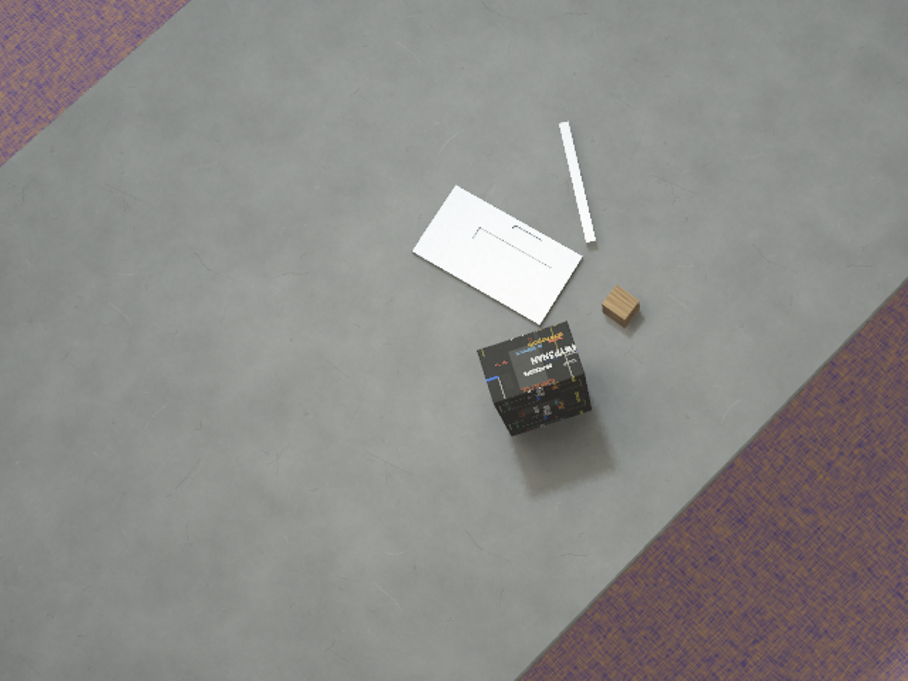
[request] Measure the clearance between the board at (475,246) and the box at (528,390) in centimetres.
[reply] 4.2
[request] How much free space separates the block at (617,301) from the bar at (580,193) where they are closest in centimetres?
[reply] 5.0
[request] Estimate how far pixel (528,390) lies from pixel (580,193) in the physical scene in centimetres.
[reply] 25.1
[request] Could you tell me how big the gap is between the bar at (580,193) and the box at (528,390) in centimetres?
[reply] 10.9
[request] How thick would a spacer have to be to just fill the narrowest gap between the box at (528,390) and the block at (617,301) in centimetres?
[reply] 5.2
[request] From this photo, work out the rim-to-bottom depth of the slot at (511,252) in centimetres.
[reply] 0.4
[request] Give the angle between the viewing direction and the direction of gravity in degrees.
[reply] 17
